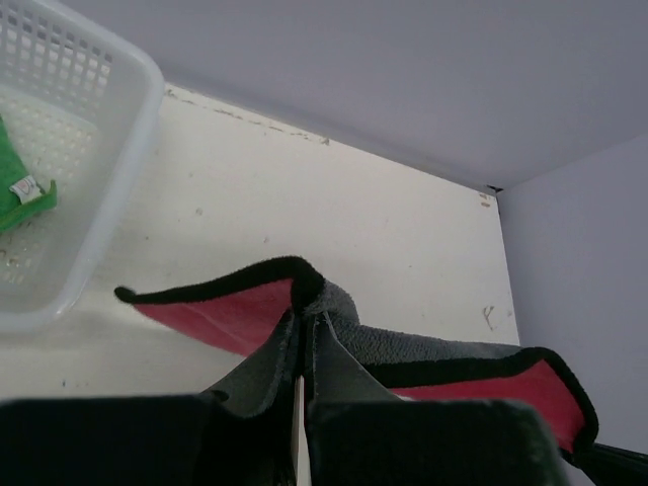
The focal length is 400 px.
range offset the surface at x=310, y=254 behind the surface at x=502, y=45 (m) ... 0.09
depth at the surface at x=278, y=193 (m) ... 0.53
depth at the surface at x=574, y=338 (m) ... 0.73
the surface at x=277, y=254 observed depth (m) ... 0.51
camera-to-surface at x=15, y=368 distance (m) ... 0.33
